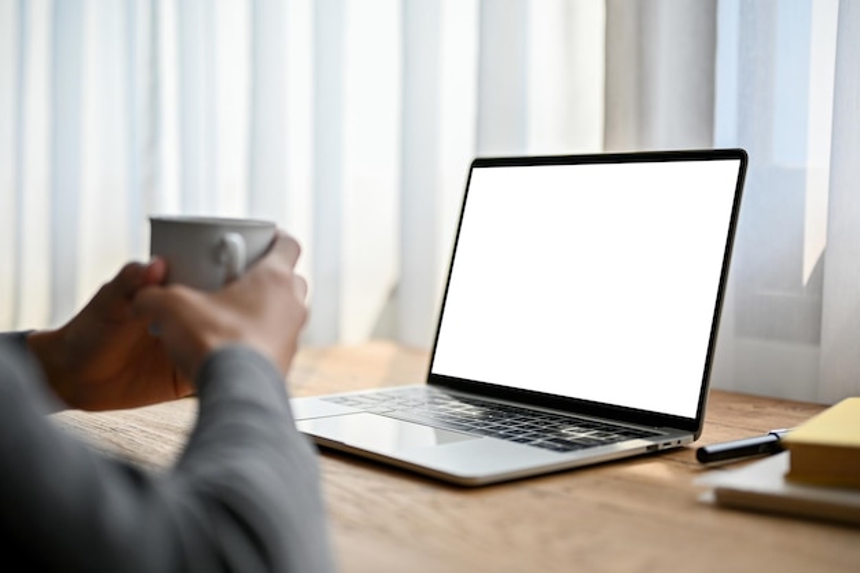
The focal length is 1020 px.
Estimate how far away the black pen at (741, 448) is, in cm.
83.1
